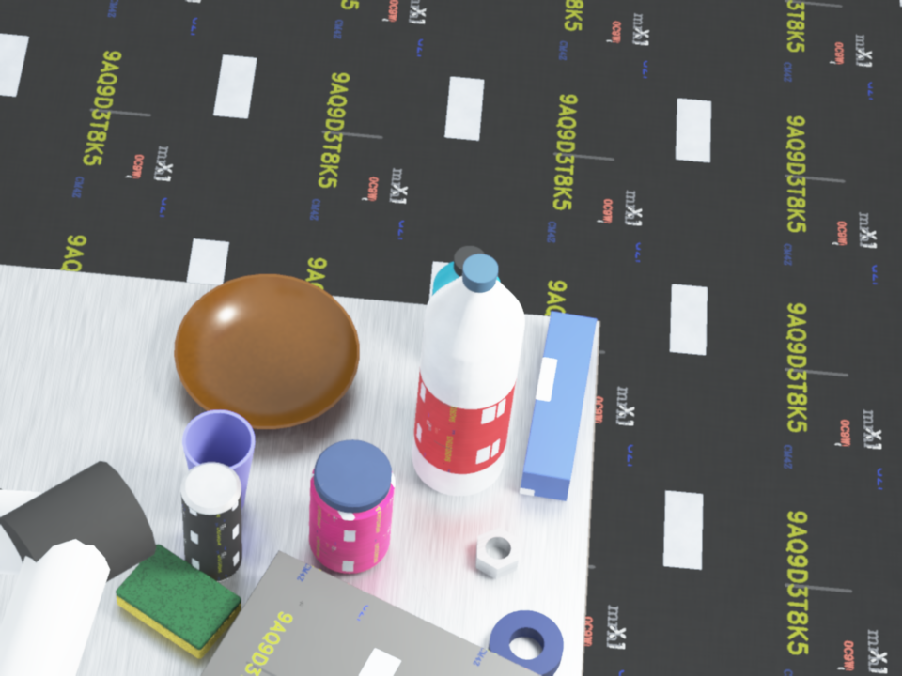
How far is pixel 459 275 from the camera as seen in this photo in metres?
2.37

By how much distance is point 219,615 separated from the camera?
229.0cm

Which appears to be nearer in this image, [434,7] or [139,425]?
[139,425]

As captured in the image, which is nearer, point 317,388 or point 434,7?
point 317,388

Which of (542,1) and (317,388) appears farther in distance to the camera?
(542,1)

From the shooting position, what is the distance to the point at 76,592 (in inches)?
74.35

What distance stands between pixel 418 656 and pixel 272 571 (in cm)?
15.5

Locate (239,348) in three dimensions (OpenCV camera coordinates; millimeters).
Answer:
(-206, 11, 2474)

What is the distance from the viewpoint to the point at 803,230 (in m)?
3.69

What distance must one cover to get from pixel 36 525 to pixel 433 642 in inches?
18.54

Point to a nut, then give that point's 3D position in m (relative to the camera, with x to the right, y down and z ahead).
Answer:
[501,542], at (0.047, 0.190, 2.365)

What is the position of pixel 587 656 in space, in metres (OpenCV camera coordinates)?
(0.177, 0.412, 3.285)

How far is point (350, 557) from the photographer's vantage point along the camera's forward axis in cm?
231.6

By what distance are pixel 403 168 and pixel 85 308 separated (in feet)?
4.15

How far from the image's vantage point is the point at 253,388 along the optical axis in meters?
2.45

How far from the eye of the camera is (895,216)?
12.178ft

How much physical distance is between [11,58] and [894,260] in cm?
133.0

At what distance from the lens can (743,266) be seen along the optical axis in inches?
143.52
